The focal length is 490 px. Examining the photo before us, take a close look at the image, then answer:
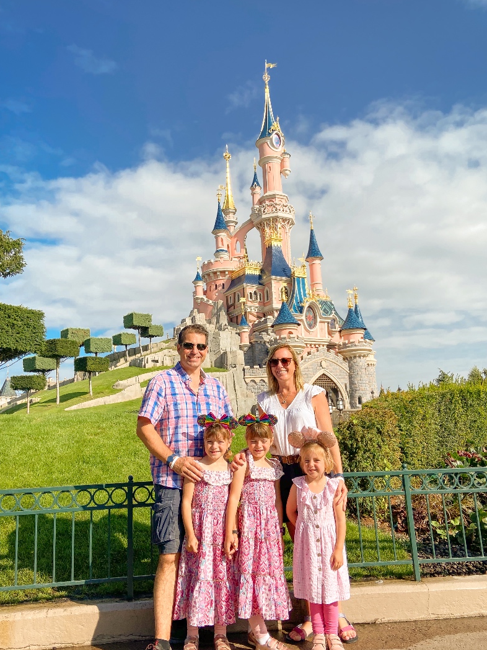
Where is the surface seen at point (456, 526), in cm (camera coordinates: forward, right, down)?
(599, 269, 254)

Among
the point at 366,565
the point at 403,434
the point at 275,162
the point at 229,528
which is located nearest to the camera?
the point at 229,528

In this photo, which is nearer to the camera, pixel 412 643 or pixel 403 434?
pixel 412 643

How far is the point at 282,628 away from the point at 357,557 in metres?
1.49

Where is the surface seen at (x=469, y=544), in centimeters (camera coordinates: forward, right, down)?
(592, 282, 273)

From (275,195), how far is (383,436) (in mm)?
44133

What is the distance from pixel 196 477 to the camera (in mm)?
3581

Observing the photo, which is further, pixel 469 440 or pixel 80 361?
pixel 80 361

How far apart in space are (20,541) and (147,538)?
4.84ft

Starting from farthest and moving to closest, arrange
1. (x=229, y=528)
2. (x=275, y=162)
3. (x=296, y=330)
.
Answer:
1. (x=275, y=162)
2. (x=296, y=330)
3. (x=229, y=528)

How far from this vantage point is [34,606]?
4169mm

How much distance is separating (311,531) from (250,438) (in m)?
0.86

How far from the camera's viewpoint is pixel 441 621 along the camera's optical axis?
421cm

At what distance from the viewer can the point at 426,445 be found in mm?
9677

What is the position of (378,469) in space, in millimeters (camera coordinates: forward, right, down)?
(7811, 2206, 2359)

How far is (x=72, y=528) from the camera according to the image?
413 cm

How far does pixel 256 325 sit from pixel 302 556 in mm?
41171

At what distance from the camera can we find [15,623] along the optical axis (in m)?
3.84

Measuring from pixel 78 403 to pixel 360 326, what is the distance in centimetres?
2181

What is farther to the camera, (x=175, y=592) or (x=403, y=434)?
(x=403, y=434)

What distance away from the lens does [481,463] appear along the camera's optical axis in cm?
646

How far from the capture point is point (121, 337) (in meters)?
49.4

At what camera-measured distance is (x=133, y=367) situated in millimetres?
44925
